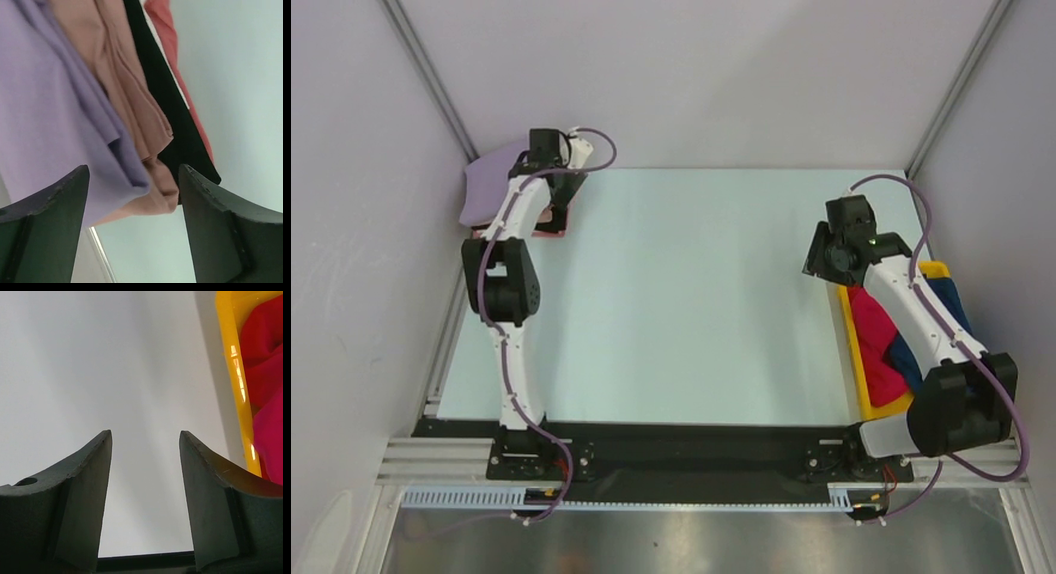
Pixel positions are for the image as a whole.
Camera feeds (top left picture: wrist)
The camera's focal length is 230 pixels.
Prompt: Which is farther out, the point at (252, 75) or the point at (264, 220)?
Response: the point at (252, 75)

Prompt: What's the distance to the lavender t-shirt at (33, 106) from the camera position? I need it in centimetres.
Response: 19.1cm

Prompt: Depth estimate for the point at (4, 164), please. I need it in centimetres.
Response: 22.7cm

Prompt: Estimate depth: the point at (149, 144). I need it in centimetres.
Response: 18.2cm

